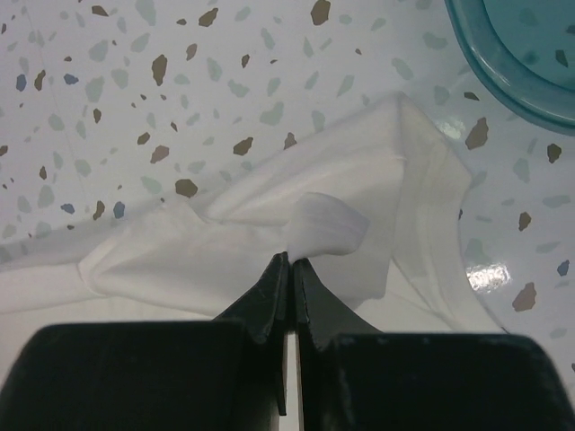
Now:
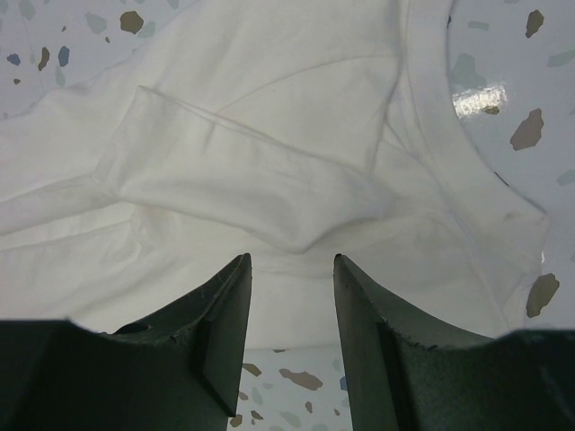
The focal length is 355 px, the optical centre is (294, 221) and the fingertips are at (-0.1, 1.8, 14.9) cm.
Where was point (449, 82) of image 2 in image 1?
[463, 260]
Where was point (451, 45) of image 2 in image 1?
[463, 232]
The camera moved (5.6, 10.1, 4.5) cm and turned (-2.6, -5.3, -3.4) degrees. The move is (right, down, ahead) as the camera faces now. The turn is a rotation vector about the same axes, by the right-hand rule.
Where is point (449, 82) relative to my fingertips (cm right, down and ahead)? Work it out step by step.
In image 1: (463, 260)
Lens distortion: small
Without the rotation = (463, 260) rotated by (2.6, 5.3, 3.4) degrees = (502, 257)
Shift in y = 257 - 82 = 175 px
Pixels from centre = 257 - 221 = 36 px
Depth = (focal length * move down - pixels from centre * move ahead) / shift = (355 * 10.1 - 36 * 4.5) / 175 = (3585.5 - 162) / 175 = 3423.5 / 175 = 19.6 cm
Right of the camera ≈ 8.7 cm
Down from the camera ≈ -7.8 cm
From the fingertips = (right, down, depth) - fingertips = (8.7, -7.8, 19.6) - (-0.1, 1.8, 14.9) = (8.8, -9.6, 4.7) cm
Between the fingers? no
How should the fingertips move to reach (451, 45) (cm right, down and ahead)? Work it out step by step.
In image 1: (463, 232)
Lens distortion: small
Without the rotation = (463, 232) rotated by (2.6, 5.3, 3.4) degrees = (505, 228)
Shift in y = 228 - 45 = 183 px
Pixels from centre = 228 - 221 = 7 px
Depth = (focal length * move down - pixels from centre * move ahead) / shift = (355 * 10.1 - 7 * 4.5) / 183 = (3585.5 - 31.5) / 183 = 3554 / 183 = 19.4 cm
Right of the camera ≈ 8.7 cm
Down from the camera ≈ -9.7 cm
From the fingertips = (right, down, depth) - fingertips = (8.7, -9.7, 19.4) - (-0.1, 1.8, 14.9) = (8.8, -11.5, 4.5) cm
Between the fingers? no
